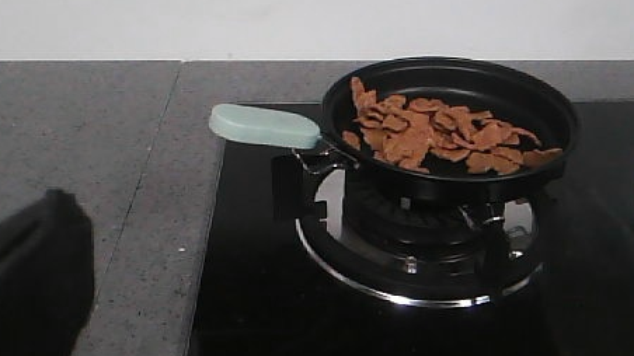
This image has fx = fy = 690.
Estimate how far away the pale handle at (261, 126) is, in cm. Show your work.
True span ≈ 6.5 cm
Edges: (209, 119), (320, 134)
Span in the image = sqrt((320 - 209)^2 + (134 - 119)^2) = 112 px
Depth = focal length * true span / span in the image = 690 * 6.5 / 112 = 40.0 cm
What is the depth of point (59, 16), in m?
0.69
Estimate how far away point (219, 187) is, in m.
0.52
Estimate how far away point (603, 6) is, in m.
0.71
